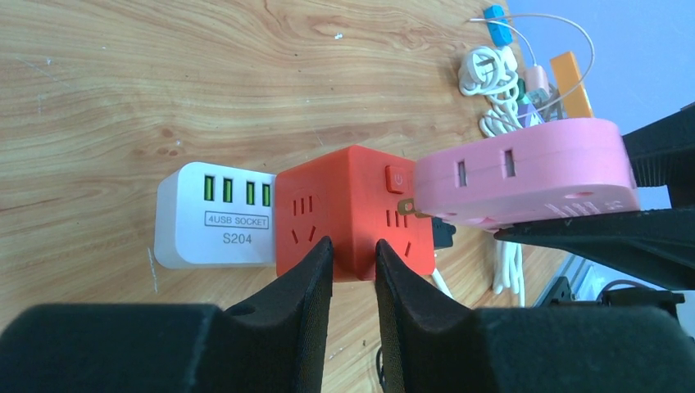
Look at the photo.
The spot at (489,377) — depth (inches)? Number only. 1.2
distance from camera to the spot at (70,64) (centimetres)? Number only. 16.6
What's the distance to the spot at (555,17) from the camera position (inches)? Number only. 26.4
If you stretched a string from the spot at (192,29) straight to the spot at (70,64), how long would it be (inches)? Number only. 2.8
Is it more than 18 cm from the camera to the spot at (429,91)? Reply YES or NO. YES
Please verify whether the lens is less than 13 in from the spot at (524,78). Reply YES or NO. NO
